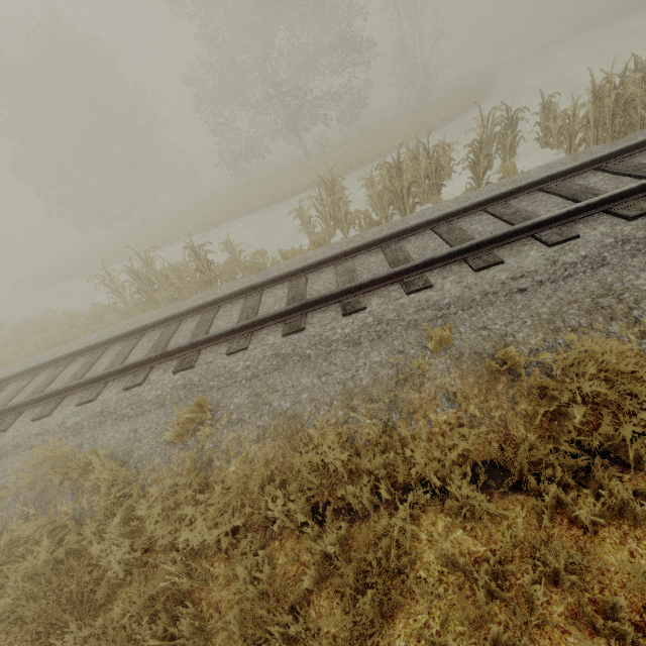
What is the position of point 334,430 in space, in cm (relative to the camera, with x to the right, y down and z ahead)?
(13, 122, 368)

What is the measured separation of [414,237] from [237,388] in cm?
427

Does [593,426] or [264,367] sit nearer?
[593,426]

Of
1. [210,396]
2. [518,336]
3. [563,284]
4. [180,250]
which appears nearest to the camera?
[518,336]

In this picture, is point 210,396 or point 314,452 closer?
point 314,452

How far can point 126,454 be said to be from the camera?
443cm

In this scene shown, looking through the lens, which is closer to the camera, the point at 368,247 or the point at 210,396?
the point at 210,396

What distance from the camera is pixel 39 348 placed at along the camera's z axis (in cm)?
1074

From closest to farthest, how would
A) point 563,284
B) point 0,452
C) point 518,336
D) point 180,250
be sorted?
point 518,336 → point 563,284 → point 0,452 → point 180,250

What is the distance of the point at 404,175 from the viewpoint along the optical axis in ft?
26.9

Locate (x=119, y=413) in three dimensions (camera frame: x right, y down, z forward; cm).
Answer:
(-326, 145, 518)

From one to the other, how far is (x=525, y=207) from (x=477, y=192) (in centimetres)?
198

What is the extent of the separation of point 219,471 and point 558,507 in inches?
135

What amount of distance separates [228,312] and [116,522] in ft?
12.7

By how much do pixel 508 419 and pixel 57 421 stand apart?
6.90 metres

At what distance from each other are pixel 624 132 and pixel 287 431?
10173 millimetres

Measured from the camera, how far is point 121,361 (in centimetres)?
644

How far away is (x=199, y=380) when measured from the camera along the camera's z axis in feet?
16.5

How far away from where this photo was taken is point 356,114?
2342 cm

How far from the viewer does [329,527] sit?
3.06m

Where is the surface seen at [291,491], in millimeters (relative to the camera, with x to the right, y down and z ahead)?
(-327, 1728, 3320)
